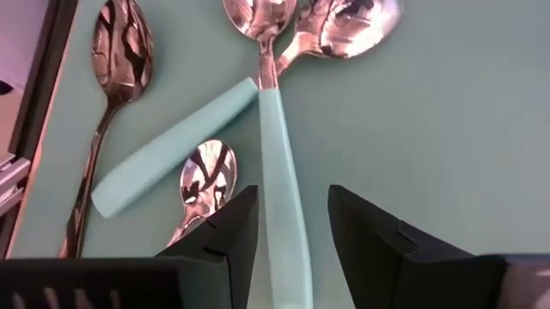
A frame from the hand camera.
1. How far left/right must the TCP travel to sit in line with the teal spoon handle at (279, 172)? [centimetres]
0.7 cm left
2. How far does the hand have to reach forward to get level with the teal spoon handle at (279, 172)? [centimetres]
2.8 cm
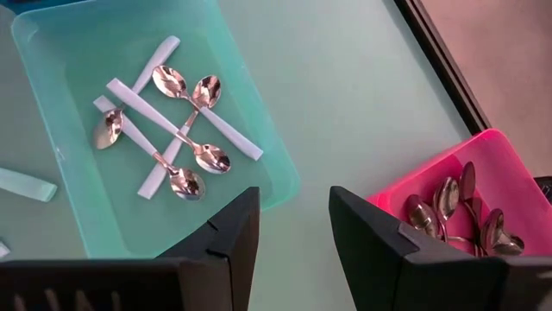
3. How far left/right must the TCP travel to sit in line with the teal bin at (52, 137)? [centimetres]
24.8 cm left
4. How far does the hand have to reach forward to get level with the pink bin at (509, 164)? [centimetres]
21.8 cm
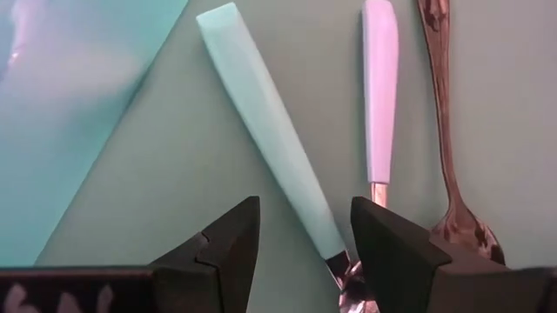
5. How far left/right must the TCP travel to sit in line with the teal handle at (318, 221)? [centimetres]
0.4 cm right
